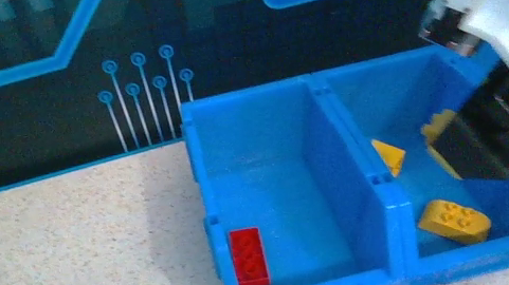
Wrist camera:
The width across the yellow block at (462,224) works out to 1.4 inches.
